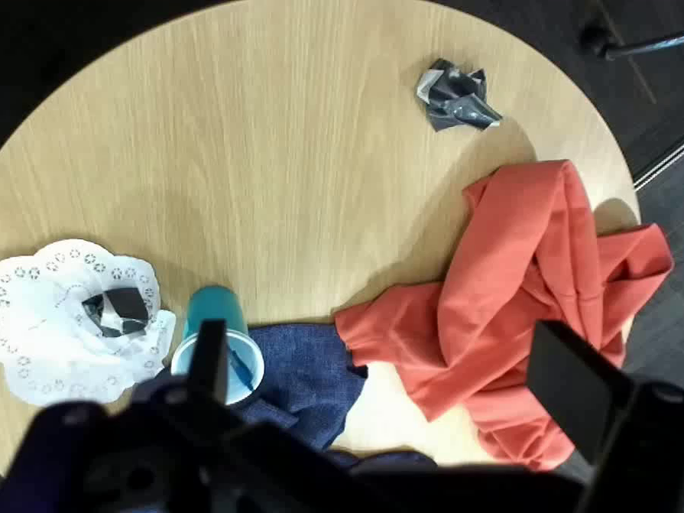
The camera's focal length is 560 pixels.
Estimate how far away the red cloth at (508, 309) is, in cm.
71.6
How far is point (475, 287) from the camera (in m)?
0.659
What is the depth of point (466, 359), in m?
0.722
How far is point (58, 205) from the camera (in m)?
0.608
